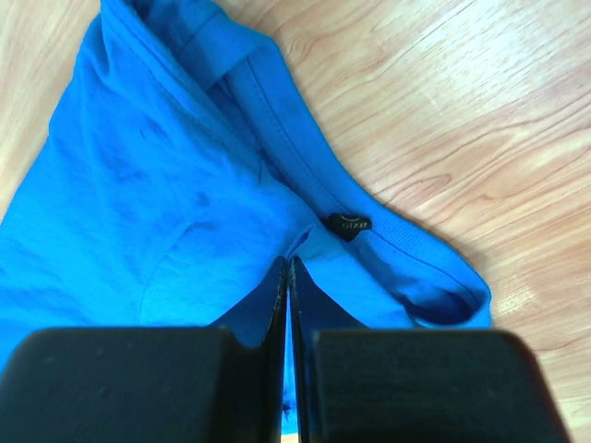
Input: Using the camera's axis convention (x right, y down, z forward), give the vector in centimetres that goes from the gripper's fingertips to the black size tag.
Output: (2.3, -1.8, 0.8)
